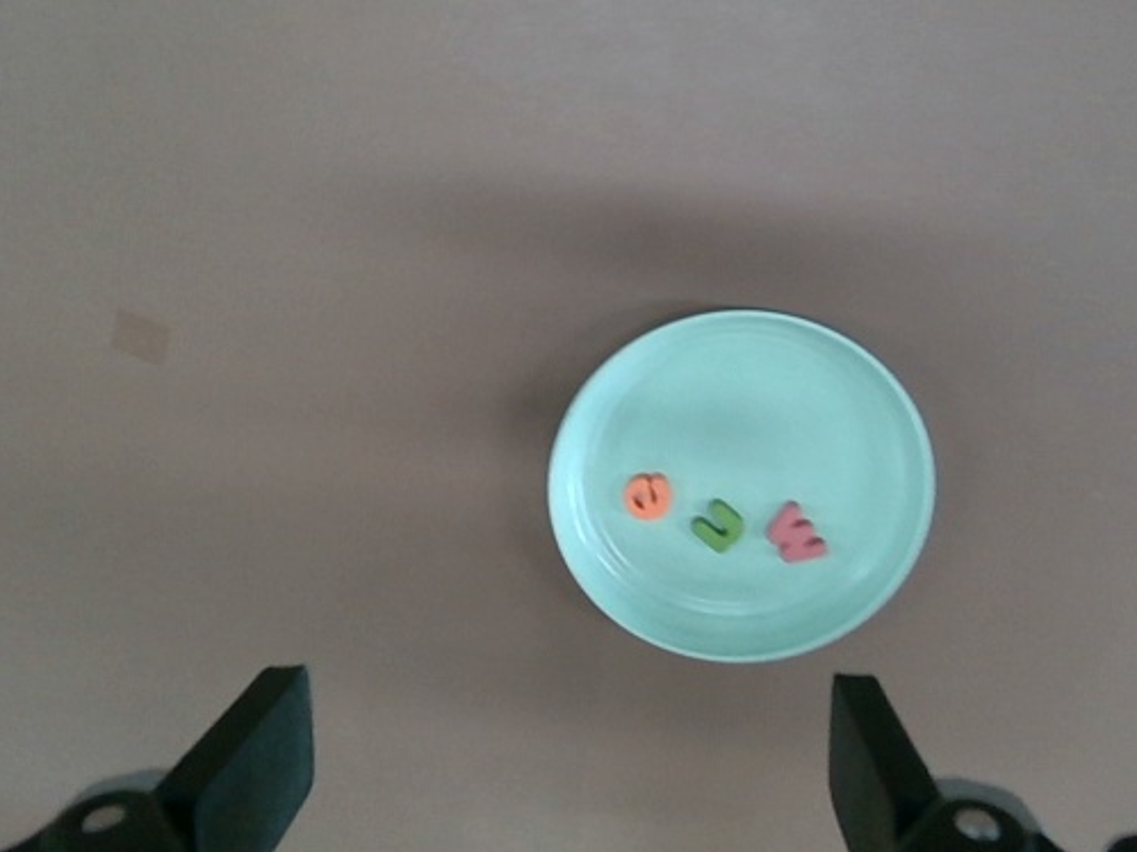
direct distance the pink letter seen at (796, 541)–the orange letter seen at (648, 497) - 8.4 centimetres
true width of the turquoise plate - 19.7 centimetres
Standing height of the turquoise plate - 2.2 centimetres
